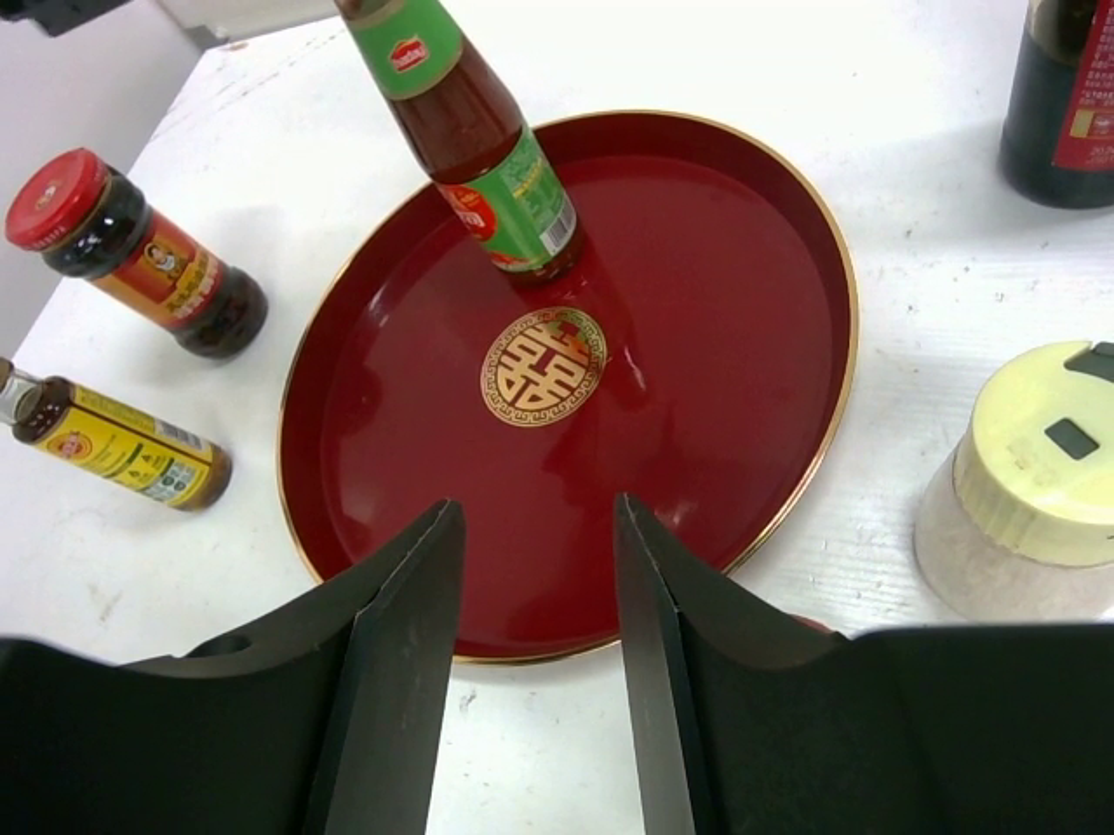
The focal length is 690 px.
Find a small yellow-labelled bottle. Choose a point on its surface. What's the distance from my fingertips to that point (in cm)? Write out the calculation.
Where the fingertips would meet: pixel (537, 512), depth ≈ 14.9 cm
Small yellow-labelled bottle: pixel (110, 439), depth ≈ 35.3 cm
Forward = object depth - fingertip depth = 35.3 - 14.9 = 20.4 cm
Right of the fingertips ≈ -22.9 cm
Down from the fingertips ≈ -1.1 cm
Total distance = √(forward² + right² + down²) = √(20.4² + (-22.9)² + (-1.1)²) = 30.7 cm
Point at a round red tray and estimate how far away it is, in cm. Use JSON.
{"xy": [674, 373], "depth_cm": 32.0}
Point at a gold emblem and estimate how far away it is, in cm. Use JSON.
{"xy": [543, 366], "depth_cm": 35.2}
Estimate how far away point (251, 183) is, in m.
0.56
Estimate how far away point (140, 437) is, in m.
0.37
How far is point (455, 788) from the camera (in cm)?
28.1
